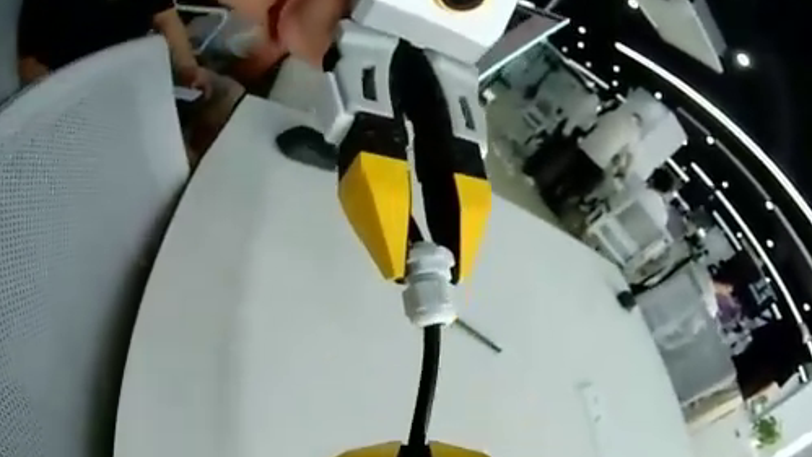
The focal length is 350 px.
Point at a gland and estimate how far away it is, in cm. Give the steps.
Location: (425, 280)
Opposite edges: (425, 241), (430, 325)
Apparent span = sqrt((430 - 425)^2 + (325 - 241)^2) = 84 px
Physical span ≈ 3.1 cm
Distance from the camera = focal length * physical span / apparent span = 350 * 3.1 / 84 = 12.9 cm
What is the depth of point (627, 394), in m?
0.558
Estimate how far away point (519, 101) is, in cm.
428.6
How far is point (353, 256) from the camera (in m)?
0.379
